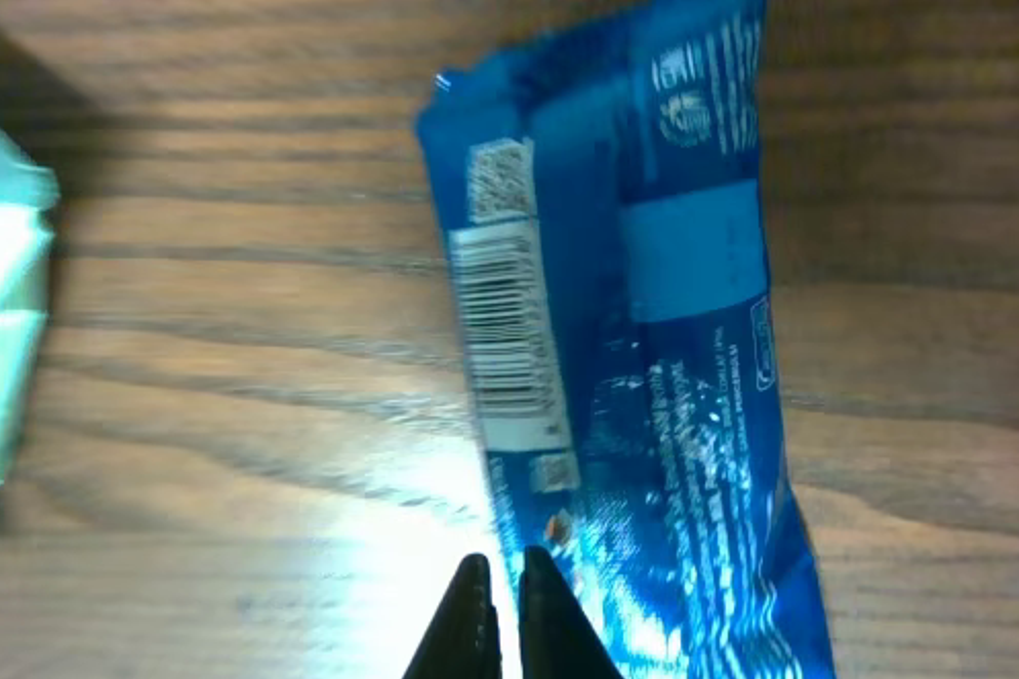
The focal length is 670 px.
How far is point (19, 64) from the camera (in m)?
0.14
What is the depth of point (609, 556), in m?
0.11
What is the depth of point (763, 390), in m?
0.10
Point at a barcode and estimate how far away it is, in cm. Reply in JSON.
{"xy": [513, 335], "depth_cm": 10.4}
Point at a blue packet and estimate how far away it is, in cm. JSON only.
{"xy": [630, 368], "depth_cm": 10.2}
